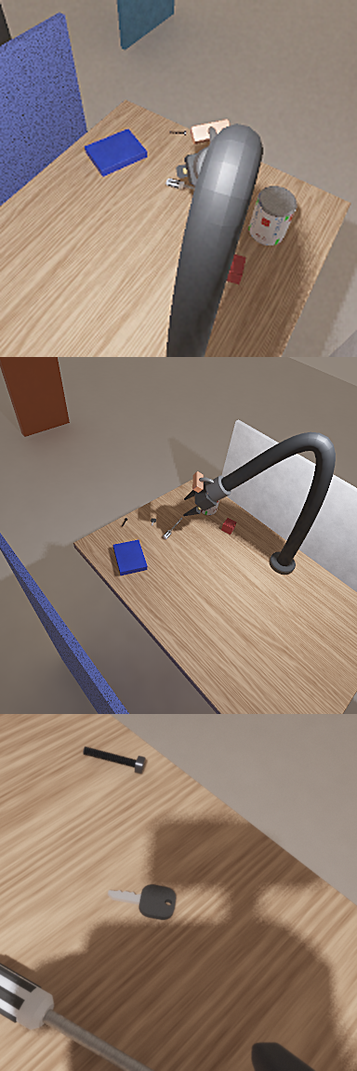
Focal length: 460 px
> How far into the scene is the bolt seen at (117, 759), counting from the camera? Measure in millimetres. Roughly is fine.
Its depth is about 305 mm.
> Checking: how far is the key seen at (149, 901) from my camera right now? Measure in millimetres. Roughly is fine.
It's about 256 mm away.
> Any idea how far the bolt seen at (117, 759) is from the key seen at (149, 901)? Measure in millimetres. Roughly is fine.
About 108 mm apart.
> Say which is more distant from the camera: the surface at (253, 955) or the screwdriver seen at (36, 1009).
The surface at (253, 955), I'd say.
> How far back from the lens is the surface at (154, 1026)? Measure in millimetres. Roughly is fine.
Around 224 mm.
> The surface at (212, 723) vs the surface at (277, 881), which is nearer the lens?
That would be the surface at (277, 881).
